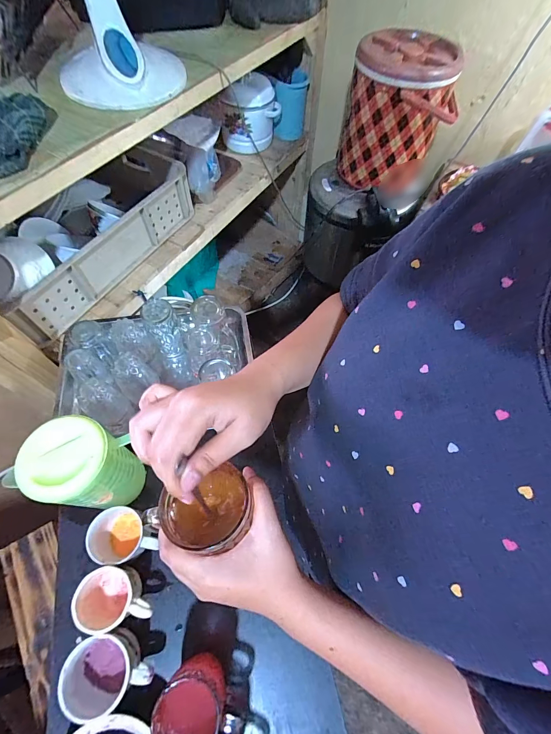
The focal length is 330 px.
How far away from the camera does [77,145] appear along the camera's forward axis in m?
0.568

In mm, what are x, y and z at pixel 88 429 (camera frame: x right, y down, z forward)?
(-251, 84, 437)

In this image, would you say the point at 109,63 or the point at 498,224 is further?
the point at 109,63

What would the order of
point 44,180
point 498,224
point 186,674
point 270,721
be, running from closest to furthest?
point 498,224 < point 186,674 < point 270,721 < point 44,180

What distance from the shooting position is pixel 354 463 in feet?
0.869

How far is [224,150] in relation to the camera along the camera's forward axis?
109.3 centimetres

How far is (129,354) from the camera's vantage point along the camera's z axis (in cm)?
61.1

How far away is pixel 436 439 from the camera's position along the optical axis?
21.4 cm

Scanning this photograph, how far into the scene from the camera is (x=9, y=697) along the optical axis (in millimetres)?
598

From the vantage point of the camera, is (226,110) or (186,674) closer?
(186,674)

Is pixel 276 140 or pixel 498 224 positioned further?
pixel 276 140

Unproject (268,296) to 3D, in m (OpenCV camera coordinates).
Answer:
(-0.031, -0.332, 1.523)

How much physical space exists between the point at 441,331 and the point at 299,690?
1.843 ft

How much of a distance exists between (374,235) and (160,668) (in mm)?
1131

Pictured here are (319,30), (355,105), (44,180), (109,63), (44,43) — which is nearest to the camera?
(44,180)

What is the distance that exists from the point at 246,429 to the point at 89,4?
908 millimetres

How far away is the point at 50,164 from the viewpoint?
21.39 inches

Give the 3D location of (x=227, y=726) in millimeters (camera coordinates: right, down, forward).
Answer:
(-56, 418, 378)

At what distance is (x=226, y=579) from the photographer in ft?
0.877

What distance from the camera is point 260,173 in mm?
1097

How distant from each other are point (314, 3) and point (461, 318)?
4.597ft

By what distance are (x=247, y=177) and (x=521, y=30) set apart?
0.844m

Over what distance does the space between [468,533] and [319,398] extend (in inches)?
6.47
